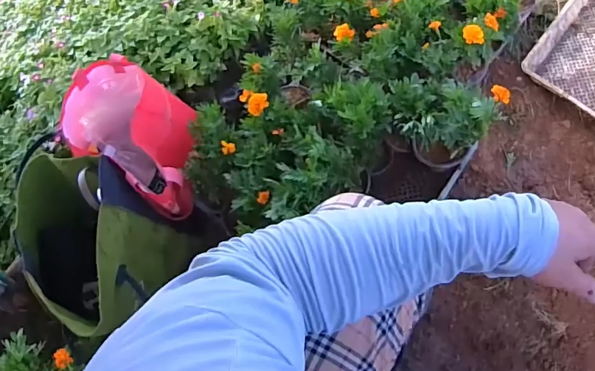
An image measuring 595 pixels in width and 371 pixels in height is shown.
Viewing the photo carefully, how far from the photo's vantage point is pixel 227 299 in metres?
0.262

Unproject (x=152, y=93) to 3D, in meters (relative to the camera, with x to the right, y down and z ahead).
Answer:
(-0.269, -0.164, 0.800)

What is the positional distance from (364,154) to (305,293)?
519 millimetres

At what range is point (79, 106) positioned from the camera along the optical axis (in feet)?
2.813

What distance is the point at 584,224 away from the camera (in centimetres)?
31.6

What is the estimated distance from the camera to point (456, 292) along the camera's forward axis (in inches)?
30.87

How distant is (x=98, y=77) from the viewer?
0.871 meters

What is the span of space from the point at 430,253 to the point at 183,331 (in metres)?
0.181

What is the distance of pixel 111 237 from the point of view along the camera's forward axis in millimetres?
719

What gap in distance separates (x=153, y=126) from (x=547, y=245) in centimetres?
69.8

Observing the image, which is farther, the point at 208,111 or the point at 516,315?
the point at 208,111

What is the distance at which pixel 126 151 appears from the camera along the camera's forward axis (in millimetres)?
928

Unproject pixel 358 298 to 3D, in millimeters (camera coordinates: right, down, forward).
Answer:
(43, 83, 325)

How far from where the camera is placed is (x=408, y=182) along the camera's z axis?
0.873 metres

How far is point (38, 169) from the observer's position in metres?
0.819

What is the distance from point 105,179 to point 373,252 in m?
0.608

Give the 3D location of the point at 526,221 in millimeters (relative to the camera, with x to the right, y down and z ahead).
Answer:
(165, 30, 301)

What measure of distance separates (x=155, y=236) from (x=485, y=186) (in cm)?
62.8

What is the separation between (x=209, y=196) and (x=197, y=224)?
0.341 feet
